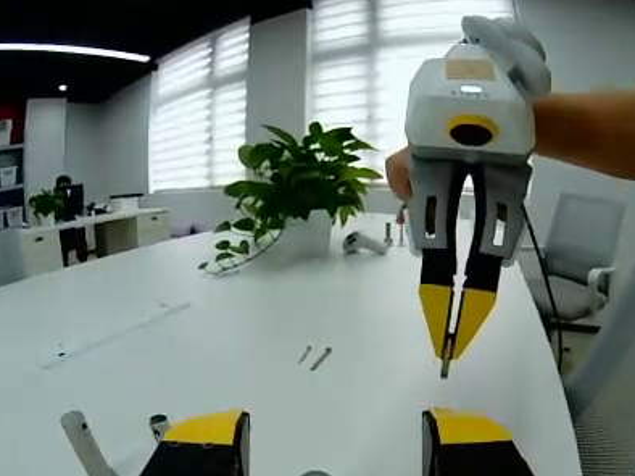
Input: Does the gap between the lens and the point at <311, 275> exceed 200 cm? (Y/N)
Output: N.
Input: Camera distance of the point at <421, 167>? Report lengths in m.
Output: 0.210 m.
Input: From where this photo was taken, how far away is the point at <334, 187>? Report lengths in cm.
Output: 84.9 cm.
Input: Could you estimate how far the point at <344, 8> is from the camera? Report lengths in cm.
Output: 244.6 cm.
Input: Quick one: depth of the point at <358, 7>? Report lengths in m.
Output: 2.380 m.
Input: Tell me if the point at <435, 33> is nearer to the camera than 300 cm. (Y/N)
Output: Y.
